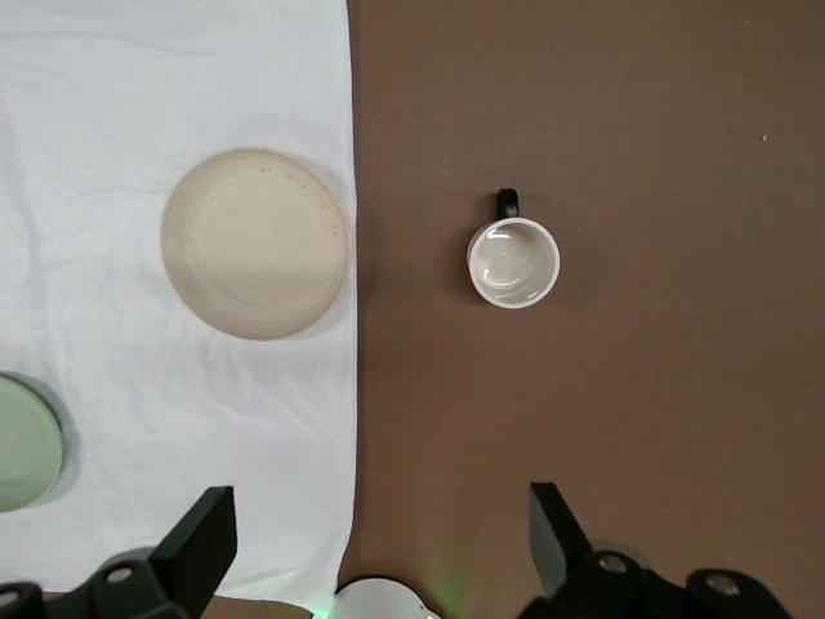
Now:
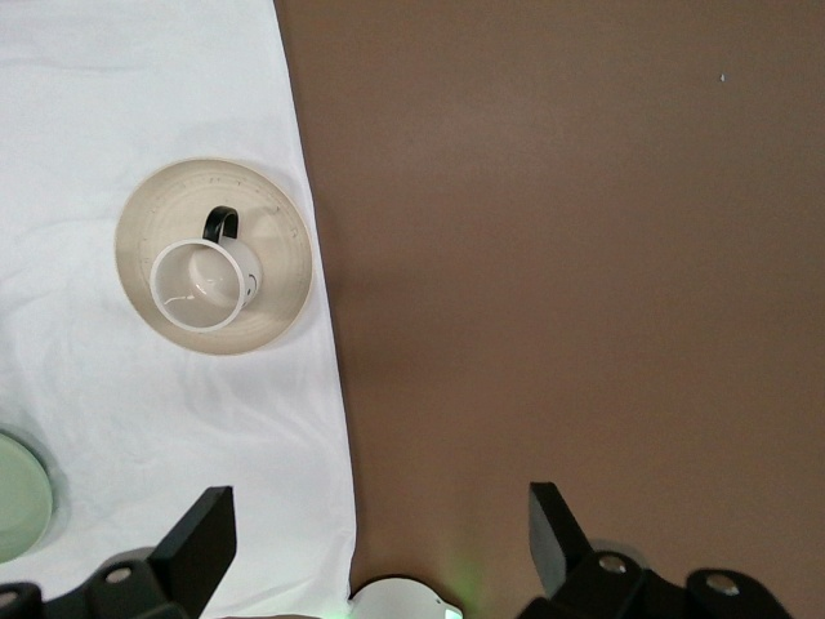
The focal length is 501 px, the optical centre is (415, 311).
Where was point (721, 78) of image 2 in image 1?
[763, 137]
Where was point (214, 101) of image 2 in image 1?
[277, 95]
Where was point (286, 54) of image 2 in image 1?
[352, 61]
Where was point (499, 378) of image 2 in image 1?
[511, 397]
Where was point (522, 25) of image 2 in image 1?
[580, 63]
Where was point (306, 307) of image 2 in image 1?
[335, 304]
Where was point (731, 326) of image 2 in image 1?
[741, 377]
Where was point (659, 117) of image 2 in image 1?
[698, 168]
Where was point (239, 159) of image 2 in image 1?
[292, 153]
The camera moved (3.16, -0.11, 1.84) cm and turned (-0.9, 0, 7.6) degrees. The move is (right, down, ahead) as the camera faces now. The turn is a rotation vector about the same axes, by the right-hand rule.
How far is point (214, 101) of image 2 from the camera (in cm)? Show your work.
Same point in image 1: (277, 95)
Lens distortion: small
Without the rotation = (277, 95) rotated by (0.9, 0, -7.6) degrees = (248, 106)
Parallax in x = 248 - 214 = 34 px
Pixels from centre = 248 - 415 = -167 px
Depth = (focal length · move right - pixels from centre · move ahead) / parallax = (501 · 3.16 - (-167) · 1.84) / 34 = (1583.16 - (-307.28)) / 34 = 1890.44 / 34 = 55.6 cm
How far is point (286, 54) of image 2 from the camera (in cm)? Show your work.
Same point in image 1: (352, 61)
Lens distortion: small
Without the rotation = (352, 61) rotated by (0.9, 0, -7.6) degrees = (318, 62)
Parallax in x = 318 - 286 = 32 px
Pixels from centre = 318 - 415 = -97 px
Depth = (focal length · move right - pixels from centre · move ahead) / parallax = (501 · 3.16 - (-97) · 1.84) / 32 = (1583.16 - (-178.48)) / 32 = 1761.64 / 32 = 55.1 cm
